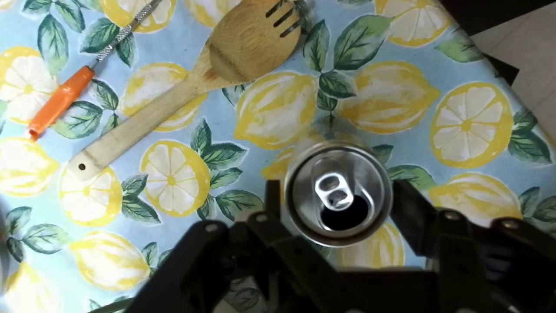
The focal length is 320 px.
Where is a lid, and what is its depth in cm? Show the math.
Location: (339, 185)
Opposite edges: (300, 230), (375, 157)
Apparent size = sqrt((375 - 300)^2 + (230 - 157)^2) = 105 px
Physical size ≈ 5.4 cm
Distance from the camera = focal length * physical size / apparent size = 320 * 5.4 / 105 = 16.5 cm
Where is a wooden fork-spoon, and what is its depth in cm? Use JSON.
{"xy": [252, 41], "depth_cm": 28.9}
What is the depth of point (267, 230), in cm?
11.4
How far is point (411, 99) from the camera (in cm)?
29.6
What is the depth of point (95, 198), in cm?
34.4
